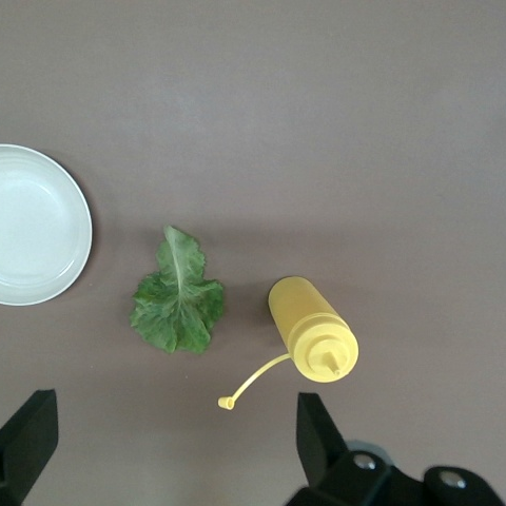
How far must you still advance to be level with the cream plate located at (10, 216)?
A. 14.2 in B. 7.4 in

A.

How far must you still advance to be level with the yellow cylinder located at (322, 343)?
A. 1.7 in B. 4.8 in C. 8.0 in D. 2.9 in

C.

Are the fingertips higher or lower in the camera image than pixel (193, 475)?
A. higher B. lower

A.

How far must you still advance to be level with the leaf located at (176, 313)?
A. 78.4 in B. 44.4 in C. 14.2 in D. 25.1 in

C.

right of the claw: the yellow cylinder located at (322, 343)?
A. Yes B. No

A.

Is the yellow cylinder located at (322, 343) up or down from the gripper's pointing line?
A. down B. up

A.

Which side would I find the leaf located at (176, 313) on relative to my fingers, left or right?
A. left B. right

A.

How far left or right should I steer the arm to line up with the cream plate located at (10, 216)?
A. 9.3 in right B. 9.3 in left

B.

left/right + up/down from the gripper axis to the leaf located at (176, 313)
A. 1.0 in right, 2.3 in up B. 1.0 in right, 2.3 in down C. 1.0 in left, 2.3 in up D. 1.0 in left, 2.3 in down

D.

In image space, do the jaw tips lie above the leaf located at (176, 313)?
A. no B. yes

A.

